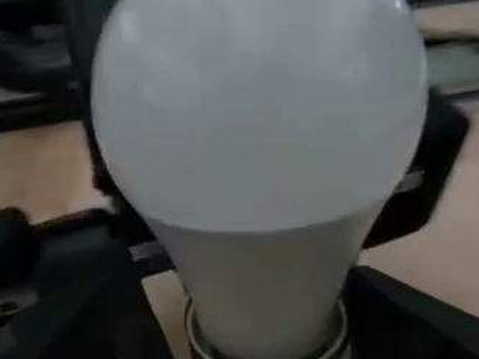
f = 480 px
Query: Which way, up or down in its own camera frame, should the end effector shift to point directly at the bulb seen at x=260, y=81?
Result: The answer is up.
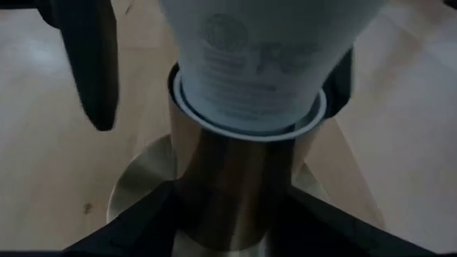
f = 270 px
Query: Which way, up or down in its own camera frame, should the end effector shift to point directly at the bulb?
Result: The answer is up.
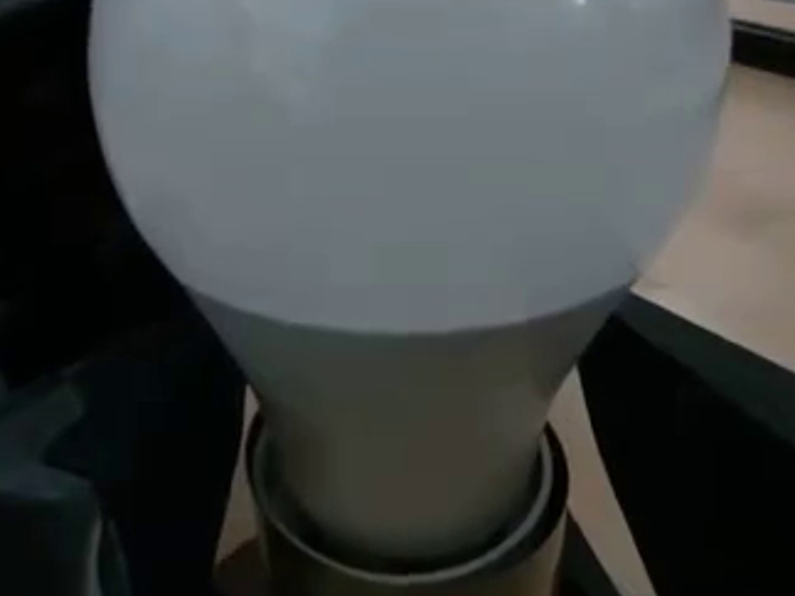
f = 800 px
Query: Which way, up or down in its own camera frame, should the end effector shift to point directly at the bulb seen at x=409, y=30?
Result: The answer is up.
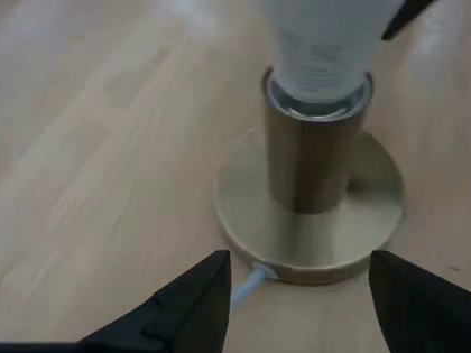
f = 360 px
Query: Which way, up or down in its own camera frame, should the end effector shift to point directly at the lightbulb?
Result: The answer is up.
